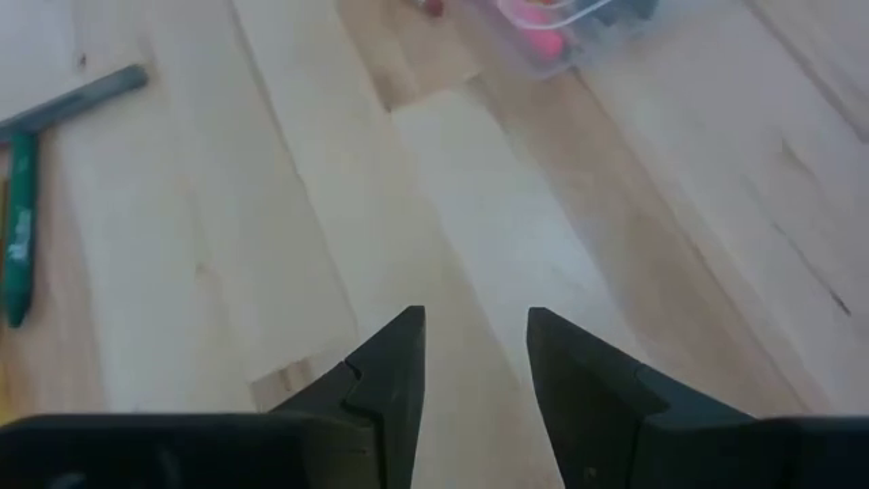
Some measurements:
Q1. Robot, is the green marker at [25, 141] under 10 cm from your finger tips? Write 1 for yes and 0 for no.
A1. 0

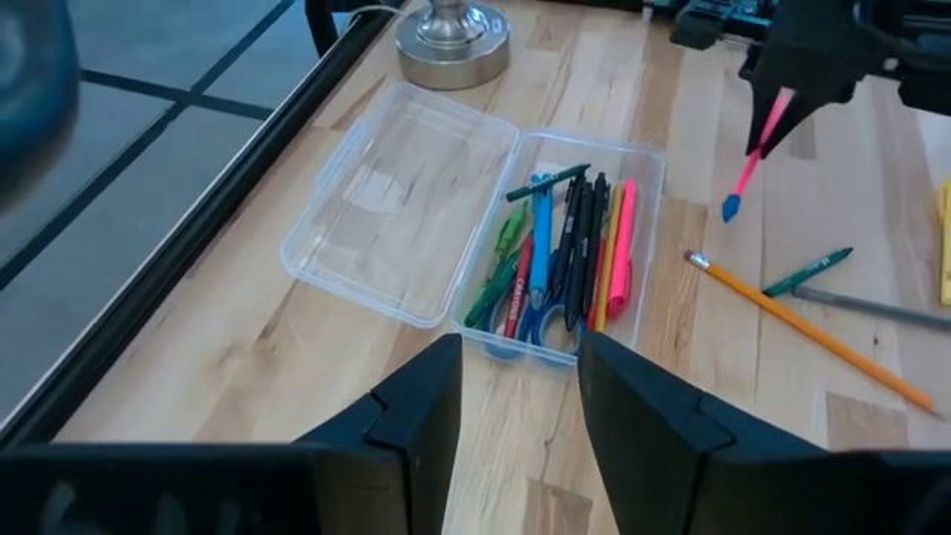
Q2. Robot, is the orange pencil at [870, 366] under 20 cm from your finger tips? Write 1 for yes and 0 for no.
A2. 0

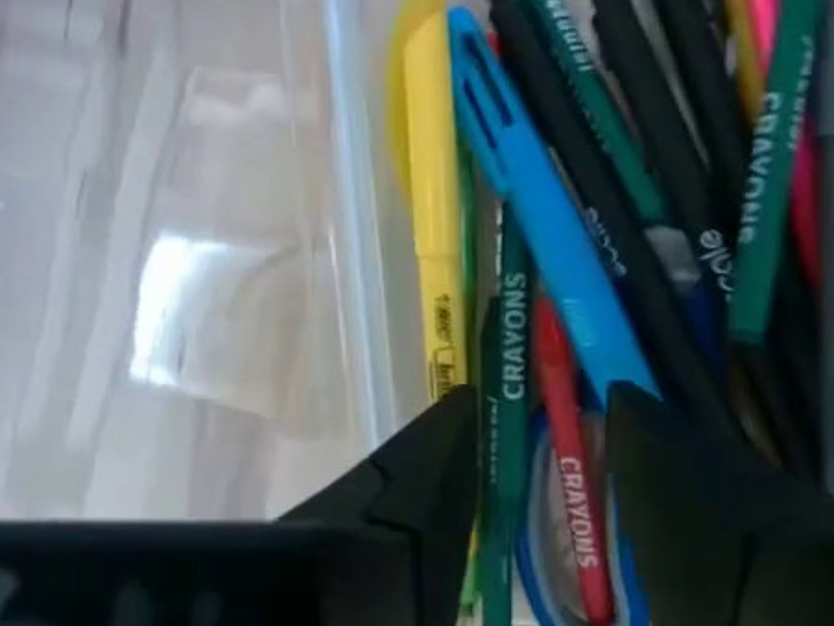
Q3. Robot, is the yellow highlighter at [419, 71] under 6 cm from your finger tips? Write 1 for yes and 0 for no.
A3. 0

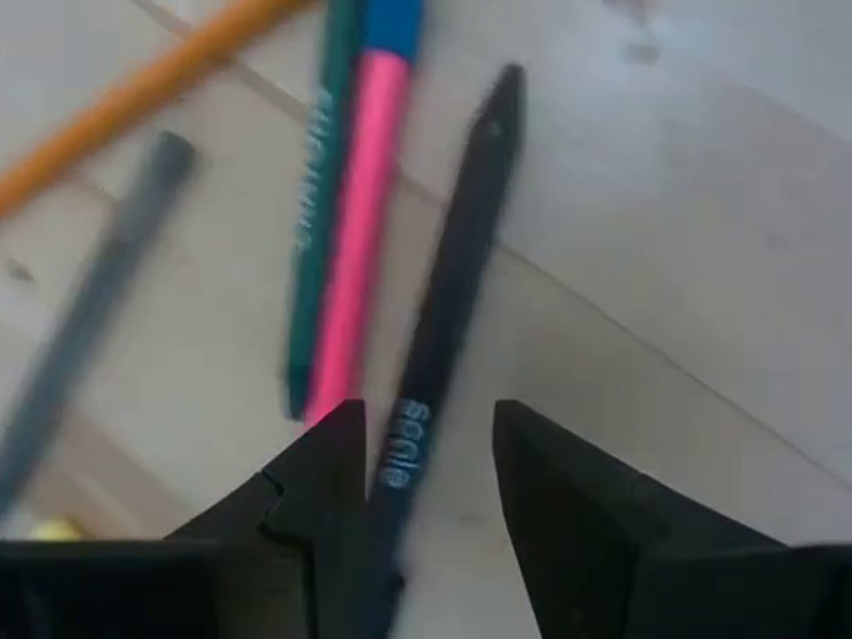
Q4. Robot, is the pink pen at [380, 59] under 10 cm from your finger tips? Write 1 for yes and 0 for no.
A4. 1

